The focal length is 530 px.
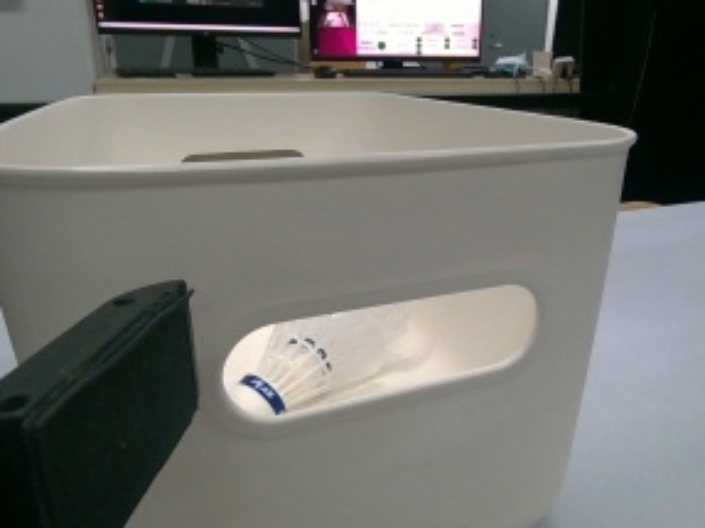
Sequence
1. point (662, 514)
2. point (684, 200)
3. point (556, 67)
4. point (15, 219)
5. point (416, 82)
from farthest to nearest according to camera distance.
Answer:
point (556, 67), point (416, 82), point (684, 200), point (662, 514), point (15, 219)

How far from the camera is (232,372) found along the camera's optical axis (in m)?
0.300

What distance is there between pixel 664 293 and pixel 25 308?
1.390 feet

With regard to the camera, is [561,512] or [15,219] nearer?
[15,219]

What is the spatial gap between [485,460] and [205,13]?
66.58 inches

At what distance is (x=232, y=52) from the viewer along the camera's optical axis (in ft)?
6.487

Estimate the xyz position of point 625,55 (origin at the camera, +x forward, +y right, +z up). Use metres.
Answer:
(1.383, 0.740, 0.567)

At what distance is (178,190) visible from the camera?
0.105m

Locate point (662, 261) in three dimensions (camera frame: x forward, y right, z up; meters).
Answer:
(0.466, 0.284, 0.002)

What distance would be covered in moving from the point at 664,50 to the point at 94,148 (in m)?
1.486

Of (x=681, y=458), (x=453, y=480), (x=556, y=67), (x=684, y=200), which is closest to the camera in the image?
(x=453, y=480)

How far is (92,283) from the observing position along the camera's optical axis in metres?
0.110

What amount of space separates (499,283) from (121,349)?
0.097 m

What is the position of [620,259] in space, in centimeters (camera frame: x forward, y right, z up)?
(47.3, 24.8, 0.5)

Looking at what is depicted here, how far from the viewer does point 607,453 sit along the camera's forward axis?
0.768 feet

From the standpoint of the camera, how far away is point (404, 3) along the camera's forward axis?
1740 mm

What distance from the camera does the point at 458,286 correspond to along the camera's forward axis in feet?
0.441

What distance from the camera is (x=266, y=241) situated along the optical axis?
11.4 centimetres

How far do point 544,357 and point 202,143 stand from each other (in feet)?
0.860

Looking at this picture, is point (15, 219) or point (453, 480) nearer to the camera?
point (15, 219)

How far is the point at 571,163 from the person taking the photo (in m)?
0.135

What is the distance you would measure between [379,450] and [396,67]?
1.862m

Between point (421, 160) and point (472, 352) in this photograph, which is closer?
point (421, 160)
